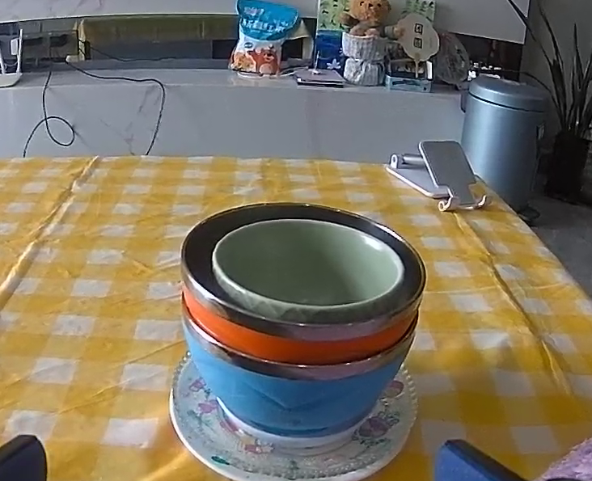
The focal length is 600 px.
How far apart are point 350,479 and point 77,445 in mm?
153

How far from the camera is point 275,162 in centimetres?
77.2

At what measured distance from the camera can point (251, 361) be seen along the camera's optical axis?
0.268 meters

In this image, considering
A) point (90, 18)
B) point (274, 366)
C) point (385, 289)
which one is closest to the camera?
point (274, 366)

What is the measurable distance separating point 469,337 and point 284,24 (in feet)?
5.149

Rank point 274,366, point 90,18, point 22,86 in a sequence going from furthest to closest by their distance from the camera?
point 90,18, point 22,86, point 274,366

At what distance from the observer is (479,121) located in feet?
5.323

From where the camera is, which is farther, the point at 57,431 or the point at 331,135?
the point at 331,135

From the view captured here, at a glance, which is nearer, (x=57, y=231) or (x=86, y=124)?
(x=57, y=231)

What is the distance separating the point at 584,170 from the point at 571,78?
32.0 cm

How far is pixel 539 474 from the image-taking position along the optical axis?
0.316 m

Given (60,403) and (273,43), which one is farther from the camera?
(273,43)

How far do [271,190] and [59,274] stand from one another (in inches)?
10.80

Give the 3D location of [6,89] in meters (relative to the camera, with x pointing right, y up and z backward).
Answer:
(-0.842, 0.465, -1.611)

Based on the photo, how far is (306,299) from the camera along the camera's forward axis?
0.328 m

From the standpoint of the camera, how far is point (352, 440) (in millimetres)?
319

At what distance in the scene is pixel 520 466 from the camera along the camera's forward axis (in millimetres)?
323

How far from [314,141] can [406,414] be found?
1498 mm

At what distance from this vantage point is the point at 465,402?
1.223 feet

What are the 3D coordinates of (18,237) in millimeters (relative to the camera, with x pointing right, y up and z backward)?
(-266, 7, -543)

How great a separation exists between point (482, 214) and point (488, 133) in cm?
102.9

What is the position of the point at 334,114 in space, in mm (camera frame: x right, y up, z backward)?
(115, 370, -1756)

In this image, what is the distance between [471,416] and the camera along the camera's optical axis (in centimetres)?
36.1
